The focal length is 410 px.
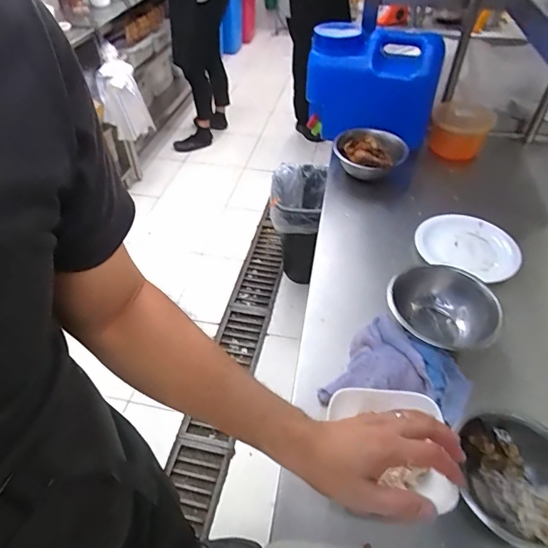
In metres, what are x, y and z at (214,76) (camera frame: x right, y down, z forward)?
(-0.375, -1.246, 2.613)

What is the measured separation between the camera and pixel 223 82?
2634 millimetres

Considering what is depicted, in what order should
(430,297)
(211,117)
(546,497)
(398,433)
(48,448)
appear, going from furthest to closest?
(211,117)
(430,297)
(546,497)
(398,433)
(48,448)

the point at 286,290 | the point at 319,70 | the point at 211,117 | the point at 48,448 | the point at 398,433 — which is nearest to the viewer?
the point at 48,448

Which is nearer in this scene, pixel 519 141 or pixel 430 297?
pixel 430 297

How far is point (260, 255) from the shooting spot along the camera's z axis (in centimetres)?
207.4

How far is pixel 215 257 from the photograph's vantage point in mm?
2140

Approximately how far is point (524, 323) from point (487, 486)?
0.460m

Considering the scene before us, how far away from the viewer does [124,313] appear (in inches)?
16.70

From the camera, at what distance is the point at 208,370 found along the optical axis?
0.423 meters

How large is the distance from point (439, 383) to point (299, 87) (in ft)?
7.478

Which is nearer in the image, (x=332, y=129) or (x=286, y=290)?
(x=332, y=129)

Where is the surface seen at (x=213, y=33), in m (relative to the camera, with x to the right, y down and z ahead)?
(-0.319, -1.273, 2.196)

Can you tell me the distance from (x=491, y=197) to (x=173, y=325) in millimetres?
892

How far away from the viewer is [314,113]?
3.430 ft

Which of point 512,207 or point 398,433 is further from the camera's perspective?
point 512,207

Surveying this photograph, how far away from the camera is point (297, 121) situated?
8.669ft

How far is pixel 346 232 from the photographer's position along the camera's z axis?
90.7 centimetres

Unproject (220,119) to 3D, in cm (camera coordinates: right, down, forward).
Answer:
(-34.7, -101.2, 270.7)

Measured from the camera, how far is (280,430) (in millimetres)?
408

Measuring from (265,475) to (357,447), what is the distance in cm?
107.7

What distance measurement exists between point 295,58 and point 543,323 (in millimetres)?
1971

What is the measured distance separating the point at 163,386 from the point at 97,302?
110 mm
